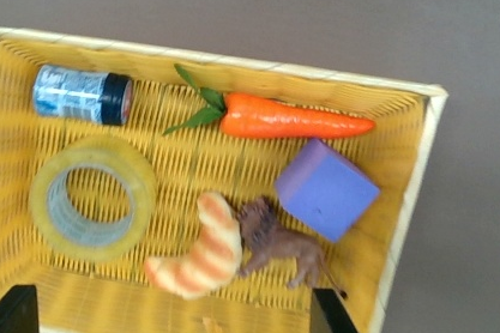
Prompt: From the tips of the fingers, how far forward along the approach axis is the tape near (82, 238) in cm? Roughly is fine. Leave out the unit.
Response: 27

Prompt: Robot, how far up or down in your own frame do you need to shift to line up with the carrot near (245, 115) in cm? Roughly is fine. Leave out the unit. Count down as positive.
Response: -4

Prompt: What distance is the brown basket near (247, 328) from the camera at in cm? Roughly is fine. Leave out the unit.
Response: 47

Prompt: From the jaws, how far left or right is the carrot near (245, 115) in cm? Roughly is fine. Leave out the unit. Positive means left.
Response: -5

